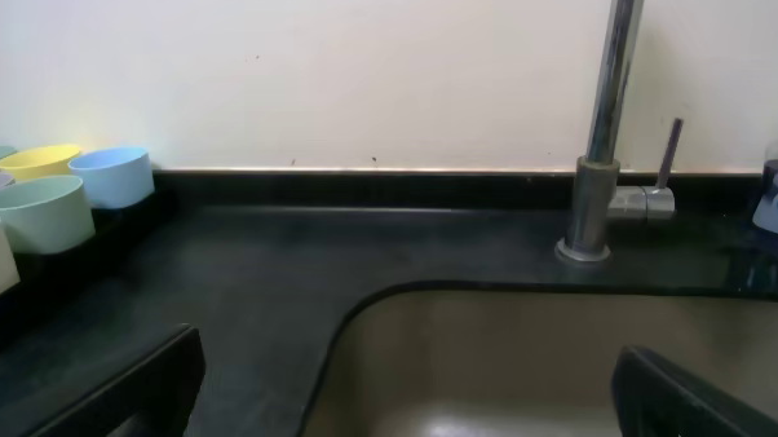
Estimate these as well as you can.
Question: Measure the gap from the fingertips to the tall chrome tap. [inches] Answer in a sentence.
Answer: I'd put it at 12.8 in.

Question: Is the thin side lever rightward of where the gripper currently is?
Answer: Yes.

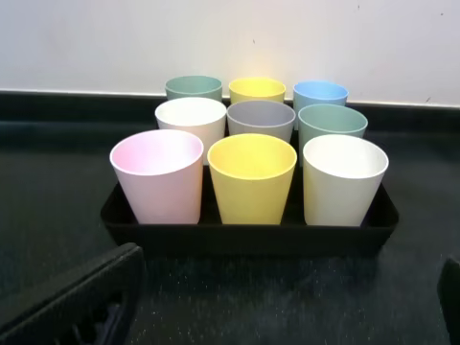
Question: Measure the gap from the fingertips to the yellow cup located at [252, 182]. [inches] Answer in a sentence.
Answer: I'd put it at 5.8 in.

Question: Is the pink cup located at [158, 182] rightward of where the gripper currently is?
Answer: No.

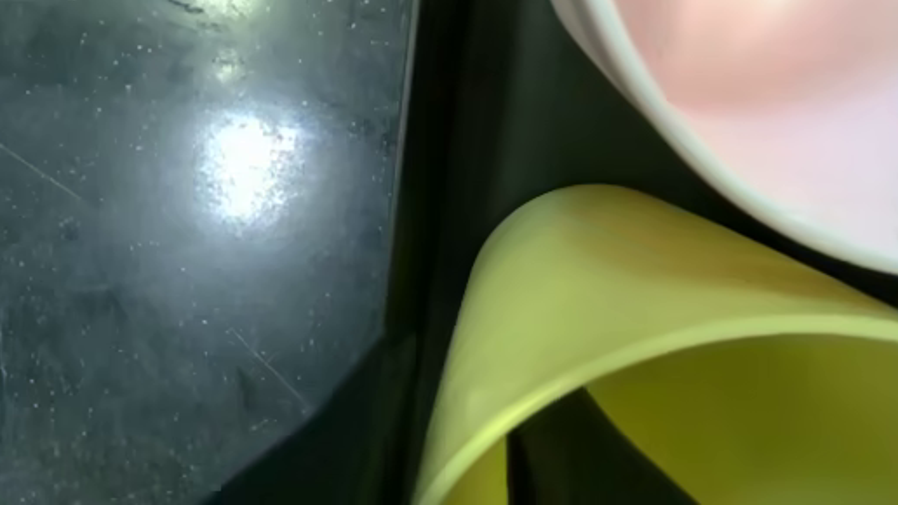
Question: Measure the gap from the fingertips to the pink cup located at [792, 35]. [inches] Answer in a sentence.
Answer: I'd put it at 4.1 in.

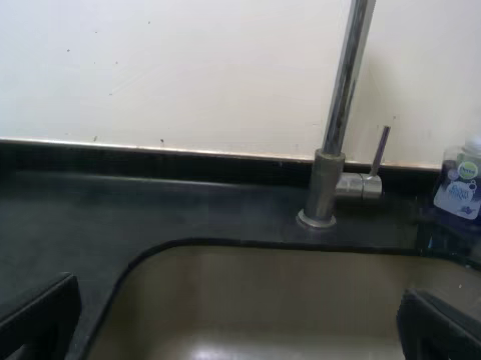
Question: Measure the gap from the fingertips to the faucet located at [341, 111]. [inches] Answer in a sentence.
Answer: I'd put it at 12.3 in.

